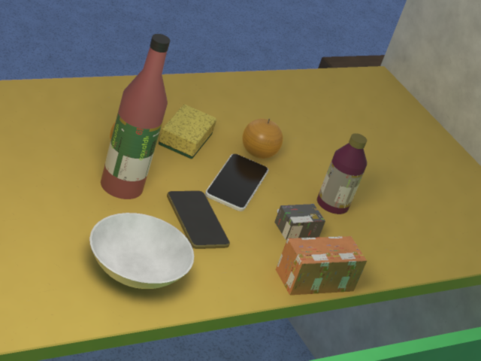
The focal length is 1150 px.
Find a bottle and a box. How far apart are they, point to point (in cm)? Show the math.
Bottle: pixel (137, 126), depth ≈ 190.1 cm
Box: pixel (299, 221), depth ≈ 200.7 cm
Difference across the image ≈ 31.5 cm
Depth difference = 200.7 − 190.1 = 10.6 cm
Total distance = √(difference across the image² + depth difference²) = √(31.5² + 10.6²) = 33.2 cm
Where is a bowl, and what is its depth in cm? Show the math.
Location: (140, 250)
Edges: (92, 250), (192, 250)
Span in the image = 192 − 92 = 100 px
Actual span ≈ 16.0 cm
Depth = focal length × actual span / span in the image = 1150 × 16.0 / 100 = 184.0 cm
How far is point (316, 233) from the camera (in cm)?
204.2
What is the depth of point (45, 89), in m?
2.19
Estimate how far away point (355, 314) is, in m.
2.83
